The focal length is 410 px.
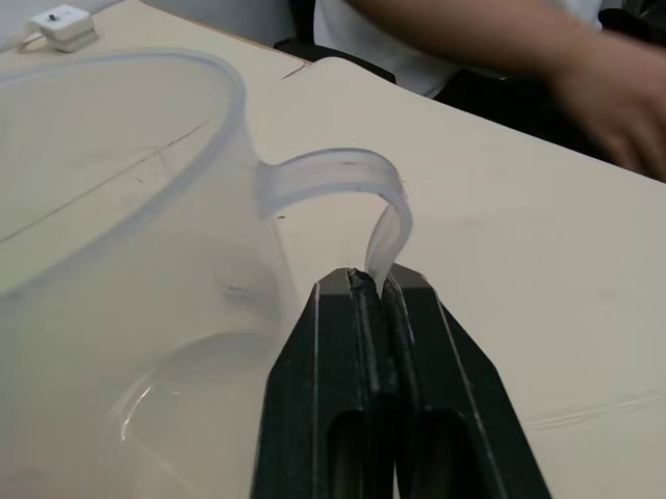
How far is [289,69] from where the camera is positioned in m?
0.319

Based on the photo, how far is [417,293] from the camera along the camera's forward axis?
2.82 inches

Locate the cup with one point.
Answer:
[125,239]

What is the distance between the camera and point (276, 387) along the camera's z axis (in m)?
0.061

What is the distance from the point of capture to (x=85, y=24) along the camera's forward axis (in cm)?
39.9

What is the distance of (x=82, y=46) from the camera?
408 mm

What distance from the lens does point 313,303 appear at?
71 mm

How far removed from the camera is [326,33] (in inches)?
20.43
